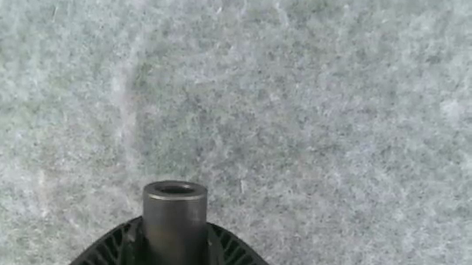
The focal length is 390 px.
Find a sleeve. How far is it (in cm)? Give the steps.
Pixel: (175, 222)
Endpoints: (145, 247), (207, 246)
Size in pixels = √((207 − 145)² + (247 − 246)²) = 62 px
True size ≈ 2.0 cm
Distance from the camera = focal length × true size / size in pixels = 390 × 2.0 / 62 = 12.6 cm
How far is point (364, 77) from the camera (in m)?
0.157
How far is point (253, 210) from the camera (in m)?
0.158
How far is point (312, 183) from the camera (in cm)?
15.9
